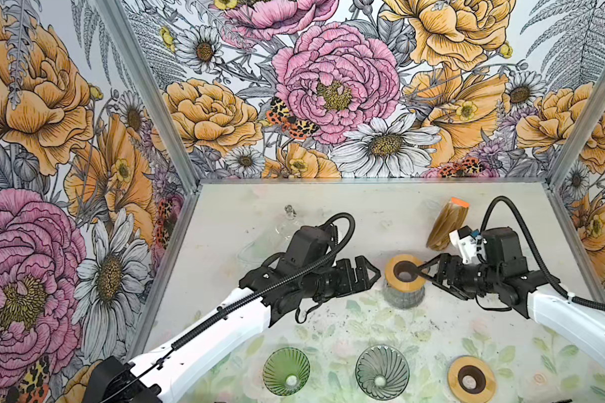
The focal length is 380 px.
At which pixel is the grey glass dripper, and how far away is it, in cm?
(382, 372), 83.0 cm
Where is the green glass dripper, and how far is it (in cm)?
(287, 370), 81.8 cm
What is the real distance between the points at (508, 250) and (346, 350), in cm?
44.2
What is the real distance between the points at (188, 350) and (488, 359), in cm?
67.0
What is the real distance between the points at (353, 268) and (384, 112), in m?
0.555
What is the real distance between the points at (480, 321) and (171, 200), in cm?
95.6
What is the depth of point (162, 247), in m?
1.107
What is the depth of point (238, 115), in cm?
109.9
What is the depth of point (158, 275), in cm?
107.3
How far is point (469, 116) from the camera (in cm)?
110.7
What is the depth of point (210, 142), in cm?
118.2
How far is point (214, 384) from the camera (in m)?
0.838
